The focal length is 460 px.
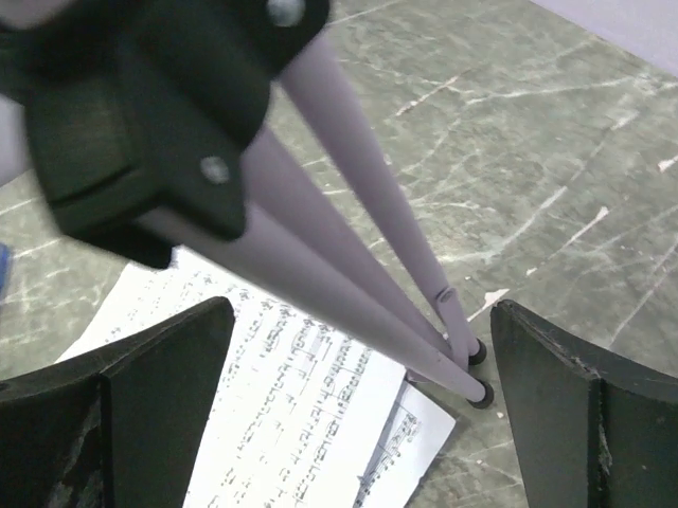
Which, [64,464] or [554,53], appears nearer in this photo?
[64,464]

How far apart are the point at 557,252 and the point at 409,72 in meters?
0.27

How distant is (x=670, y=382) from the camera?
7.6 centimetres

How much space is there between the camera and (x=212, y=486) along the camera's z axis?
352 millimetres

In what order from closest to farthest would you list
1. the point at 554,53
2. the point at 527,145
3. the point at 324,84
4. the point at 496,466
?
1. the point at 324,84
2. the point at 496,466
3. the point at 527,145
4. the point at 554,53

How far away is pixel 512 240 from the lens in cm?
38.2

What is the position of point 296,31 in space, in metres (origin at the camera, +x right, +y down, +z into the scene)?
(-0.008, -0.041, 0.086)

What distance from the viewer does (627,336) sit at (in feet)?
1.05

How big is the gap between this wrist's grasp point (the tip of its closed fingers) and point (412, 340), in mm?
32

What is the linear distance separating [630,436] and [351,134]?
0.299 feet

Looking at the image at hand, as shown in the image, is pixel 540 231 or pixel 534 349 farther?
pixel 540 231

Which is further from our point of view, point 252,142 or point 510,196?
point 510,196

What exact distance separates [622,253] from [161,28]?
380mm

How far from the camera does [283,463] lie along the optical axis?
0.35m

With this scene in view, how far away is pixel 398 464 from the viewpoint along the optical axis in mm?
321

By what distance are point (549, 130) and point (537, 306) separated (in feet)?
0.60

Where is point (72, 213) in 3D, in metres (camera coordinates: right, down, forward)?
(-0.034, -0.005, 0.062)

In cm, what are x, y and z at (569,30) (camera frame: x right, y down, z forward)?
(25.4, -24.7, 48.1)

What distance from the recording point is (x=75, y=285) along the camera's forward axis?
1.634ft

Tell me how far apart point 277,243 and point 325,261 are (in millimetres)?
23

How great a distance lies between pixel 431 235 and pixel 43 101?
0.36m

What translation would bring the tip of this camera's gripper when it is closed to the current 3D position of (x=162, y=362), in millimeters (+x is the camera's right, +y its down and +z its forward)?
(-47, 7, -42)

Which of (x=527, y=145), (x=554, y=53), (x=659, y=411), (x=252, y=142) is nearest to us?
(x=659, y=411)

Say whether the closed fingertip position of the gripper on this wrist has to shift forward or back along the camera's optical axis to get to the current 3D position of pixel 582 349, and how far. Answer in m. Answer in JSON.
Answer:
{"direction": "back", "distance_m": 0.055}

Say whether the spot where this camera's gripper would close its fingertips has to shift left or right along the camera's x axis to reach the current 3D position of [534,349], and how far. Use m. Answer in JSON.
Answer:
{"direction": "right", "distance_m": 0.038}

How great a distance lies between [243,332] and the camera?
1.340ft

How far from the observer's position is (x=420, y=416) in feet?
1.08
